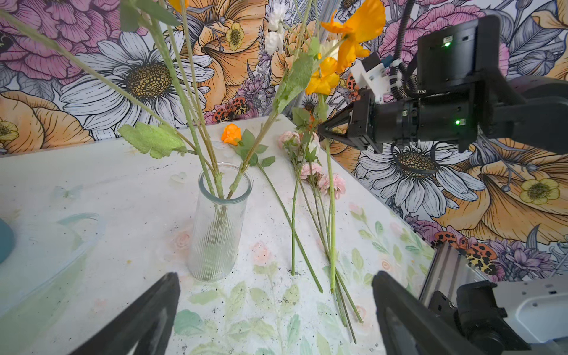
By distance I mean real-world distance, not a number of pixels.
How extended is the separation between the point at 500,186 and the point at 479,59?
487 millimetres

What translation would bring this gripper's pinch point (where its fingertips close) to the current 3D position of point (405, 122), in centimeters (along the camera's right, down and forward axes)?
(17.1, -11.3, 17.2)

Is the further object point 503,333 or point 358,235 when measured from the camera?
point 358,235

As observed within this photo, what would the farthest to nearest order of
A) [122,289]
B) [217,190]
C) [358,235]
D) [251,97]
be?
[251,97], [358,235], [122,289], [217,190]

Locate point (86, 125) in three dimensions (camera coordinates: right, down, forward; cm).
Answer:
(-45.0, -10.1, 46.8)

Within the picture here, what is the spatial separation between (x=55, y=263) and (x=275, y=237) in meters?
0.364

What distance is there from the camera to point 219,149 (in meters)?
0.594

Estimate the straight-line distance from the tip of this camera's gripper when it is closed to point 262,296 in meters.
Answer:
0.310

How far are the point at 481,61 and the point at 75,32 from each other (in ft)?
2.060

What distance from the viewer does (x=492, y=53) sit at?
0.207 m

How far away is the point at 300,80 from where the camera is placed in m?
0.213

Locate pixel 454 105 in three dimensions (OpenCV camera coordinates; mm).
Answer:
(209, -74, 236)

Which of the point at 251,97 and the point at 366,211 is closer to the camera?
the point at 366,211

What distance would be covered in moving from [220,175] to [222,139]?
0.379 m

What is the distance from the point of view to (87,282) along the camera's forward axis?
299mm

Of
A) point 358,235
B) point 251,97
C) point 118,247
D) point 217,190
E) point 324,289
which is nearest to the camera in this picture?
point 217,190

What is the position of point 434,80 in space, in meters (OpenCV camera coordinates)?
(0.183, -0.100, 0.234)

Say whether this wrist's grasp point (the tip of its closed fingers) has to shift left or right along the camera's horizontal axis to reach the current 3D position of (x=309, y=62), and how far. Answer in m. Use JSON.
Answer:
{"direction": "right", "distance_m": 0.032}

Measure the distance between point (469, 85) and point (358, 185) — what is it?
1.589 feet

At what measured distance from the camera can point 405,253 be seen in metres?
0.538

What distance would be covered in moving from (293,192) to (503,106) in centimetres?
42.5

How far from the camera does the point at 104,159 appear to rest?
453 millimetres

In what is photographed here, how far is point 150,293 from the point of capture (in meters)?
0.079

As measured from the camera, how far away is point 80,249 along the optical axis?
324 mm

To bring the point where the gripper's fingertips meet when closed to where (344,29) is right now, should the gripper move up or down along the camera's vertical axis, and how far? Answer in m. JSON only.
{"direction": "up", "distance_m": 0.193}

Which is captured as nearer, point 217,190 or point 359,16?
point 359,16

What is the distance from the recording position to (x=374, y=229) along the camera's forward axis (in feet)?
1.856
